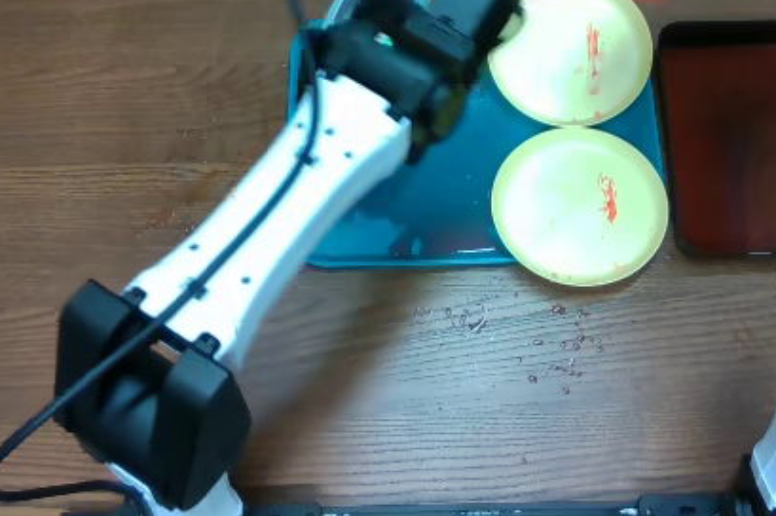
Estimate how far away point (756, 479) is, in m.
0.689
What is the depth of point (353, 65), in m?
0.511
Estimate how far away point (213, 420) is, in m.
0.428
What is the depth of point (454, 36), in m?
0.577
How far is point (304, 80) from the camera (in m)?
0.660
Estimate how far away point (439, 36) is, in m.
0.578
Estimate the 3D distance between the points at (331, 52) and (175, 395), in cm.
21.5
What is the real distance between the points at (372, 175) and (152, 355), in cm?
16.3
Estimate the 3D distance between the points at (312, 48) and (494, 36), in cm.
14.1
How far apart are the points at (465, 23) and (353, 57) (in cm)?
9.9
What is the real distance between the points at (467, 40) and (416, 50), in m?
0.066
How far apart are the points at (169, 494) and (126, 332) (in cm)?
9.0
